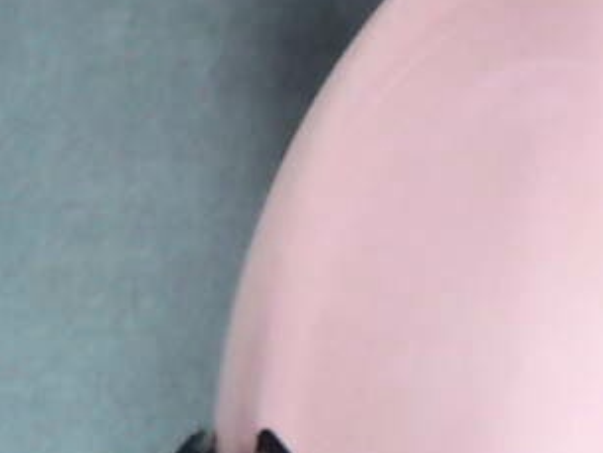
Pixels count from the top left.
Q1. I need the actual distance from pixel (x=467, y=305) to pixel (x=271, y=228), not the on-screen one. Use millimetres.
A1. approx 43 mm

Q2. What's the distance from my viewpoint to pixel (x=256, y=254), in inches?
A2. The camera is 5.2 in from pixel (x=256, y=254).

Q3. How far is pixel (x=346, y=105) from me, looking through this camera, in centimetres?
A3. About 13.4 cm.

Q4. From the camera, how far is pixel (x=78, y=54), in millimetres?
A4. Maybe 351 mm.

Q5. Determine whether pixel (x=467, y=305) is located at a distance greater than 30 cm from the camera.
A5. no

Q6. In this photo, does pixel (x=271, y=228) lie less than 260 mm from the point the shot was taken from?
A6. yes

